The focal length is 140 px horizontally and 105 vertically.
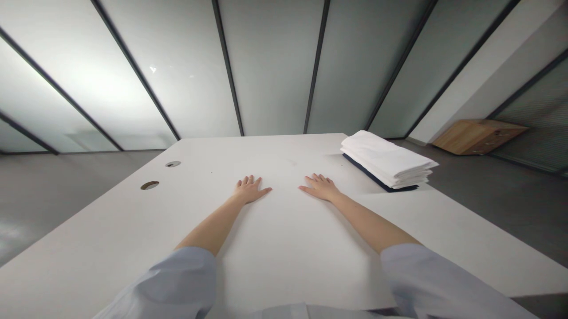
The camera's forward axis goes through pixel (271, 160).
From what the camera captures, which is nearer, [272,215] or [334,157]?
[272,215]

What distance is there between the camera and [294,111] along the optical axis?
6.377 ft

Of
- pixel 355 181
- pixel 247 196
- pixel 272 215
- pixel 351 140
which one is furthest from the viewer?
pixel 351 140

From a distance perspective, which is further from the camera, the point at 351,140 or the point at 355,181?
the point at 351,140

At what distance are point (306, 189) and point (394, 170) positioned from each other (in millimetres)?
288

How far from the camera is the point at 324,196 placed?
44.9cm

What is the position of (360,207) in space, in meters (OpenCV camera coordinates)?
(0.242, 0.171, 0.377)

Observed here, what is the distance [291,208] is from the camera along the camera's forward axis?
422mm

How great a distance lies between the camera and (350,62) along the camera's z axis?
1591 millimetres

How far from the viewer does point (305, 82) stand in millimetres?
1663

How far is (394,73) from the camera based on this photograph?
166.9 cm

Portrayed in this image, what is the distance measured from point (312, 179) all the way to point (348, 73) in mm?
2025

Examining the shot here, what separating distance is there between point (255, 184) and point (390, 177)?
1.523ft

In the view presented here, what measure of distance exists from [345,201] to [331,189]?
2.72 inches

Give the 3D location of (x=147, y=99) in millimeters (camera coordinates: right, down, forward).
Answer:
(-1613, -1043, 1780)

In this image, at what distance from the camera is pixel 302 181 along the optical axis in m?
0.547

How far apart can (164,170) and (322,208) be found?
0.714 meters

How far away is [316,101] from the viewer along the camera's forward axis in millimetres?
1921

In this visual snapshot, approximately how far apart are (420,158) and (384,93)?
7.182 feet

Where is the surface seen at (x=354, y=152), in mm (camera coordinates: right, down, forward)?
(359, -44, 600)

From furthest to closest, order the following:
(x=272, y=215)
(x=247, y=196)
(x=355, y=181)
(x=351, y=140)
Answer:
(x=351, y=140)
(x=355, y=181)
(x=247, y=196)
(x=272, y=215)

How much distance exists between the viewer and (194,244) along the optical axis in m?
0.300

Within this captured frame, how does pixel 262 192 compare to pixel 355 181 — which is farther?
pixel 355 181
